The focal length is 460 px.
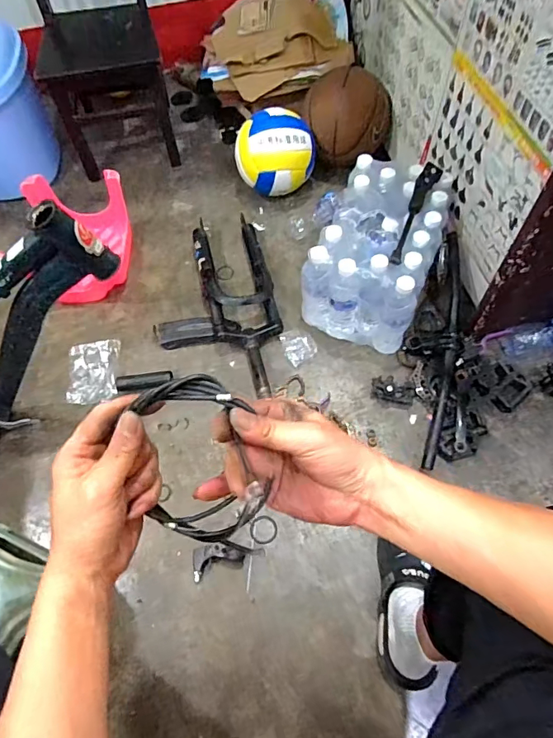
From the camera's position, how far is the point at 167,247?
1.219m

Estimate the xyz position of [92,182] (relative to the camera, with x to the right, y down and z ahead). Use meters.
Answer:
(-0.537, -0.542, 1.341)

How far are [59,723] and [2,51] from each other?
142.7 cm

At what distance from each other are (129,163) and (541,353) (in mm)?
1237

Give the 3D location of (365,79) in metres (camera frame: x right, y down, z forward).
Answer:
(0.217, -0.706, 1.124)

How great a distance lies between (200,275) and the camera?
1.132 meters

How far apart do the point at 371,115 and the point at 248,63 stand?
38.5 cm

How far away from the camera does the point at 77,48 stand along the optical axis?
123.6cm

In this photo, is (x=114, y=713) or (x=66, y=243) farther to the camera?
(x=114, y=713)

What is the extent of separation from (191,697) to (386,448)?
55.2 centimetres

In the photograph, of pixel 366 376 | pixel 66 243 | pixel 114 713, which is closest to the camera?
pixel 66 243

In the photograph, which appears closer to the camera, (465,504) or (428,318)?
(465,504)

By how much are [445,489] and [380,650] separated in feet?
1.772

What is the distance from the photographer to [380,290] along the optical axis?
89.4cm

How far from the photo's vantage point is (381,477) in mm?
345

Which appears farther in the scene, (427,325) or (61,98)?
(61,98)

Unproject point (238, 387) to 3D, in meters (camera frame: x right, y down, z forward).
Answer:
(-0.083, 0.041, 1.018)

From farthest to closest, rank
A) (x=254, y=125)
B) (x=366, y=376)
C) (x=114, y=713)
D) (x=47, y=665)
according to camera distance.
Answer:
(x=254, y=125) → (x=366, y=376) → (x=114, y=713) → (x=47, y=665)

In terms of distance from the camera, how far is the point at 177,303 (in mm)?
1139

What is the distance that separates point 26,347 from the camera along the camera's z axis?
79.0 centimetres

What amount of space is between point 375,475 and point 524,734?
20.6 cm

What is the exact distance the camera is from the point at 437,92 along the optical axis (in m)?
1.000

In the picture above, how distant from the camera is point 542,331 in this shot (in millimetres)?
1005
